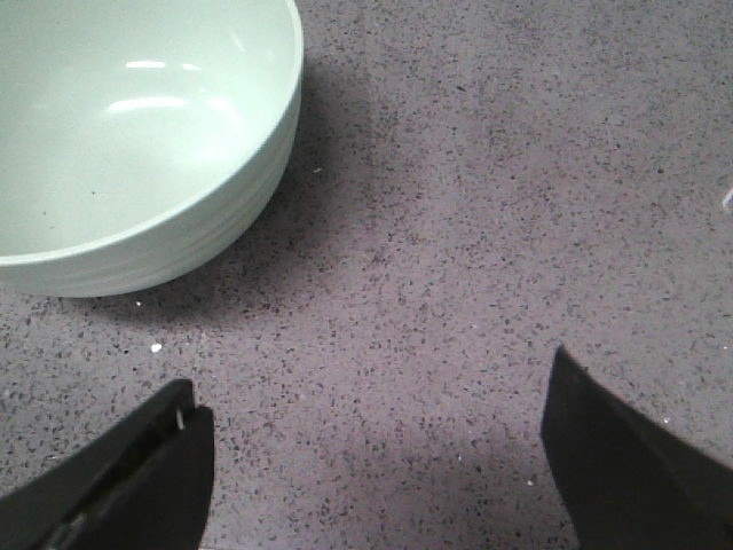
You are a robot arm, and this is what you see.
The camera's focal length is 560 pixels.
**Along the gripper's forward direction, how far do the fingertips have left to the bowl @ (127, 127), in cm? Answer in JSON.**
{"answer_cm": 23.5}

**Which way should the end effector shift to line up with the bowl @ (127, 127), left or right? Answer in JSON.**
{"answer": "left"}

